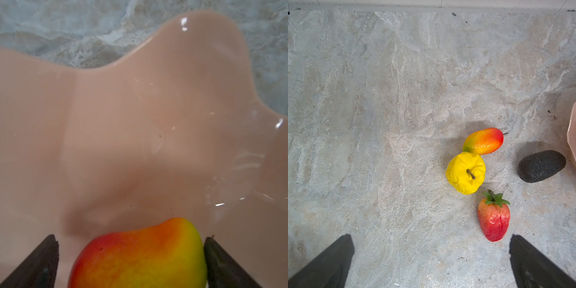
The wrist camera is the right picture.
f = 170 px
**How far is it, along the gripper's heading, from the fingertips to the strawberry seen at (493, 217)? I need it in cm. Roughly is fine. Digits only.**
14

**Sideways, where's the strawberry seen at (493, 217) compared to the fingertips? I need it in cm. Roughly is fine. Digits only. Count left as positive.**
-10

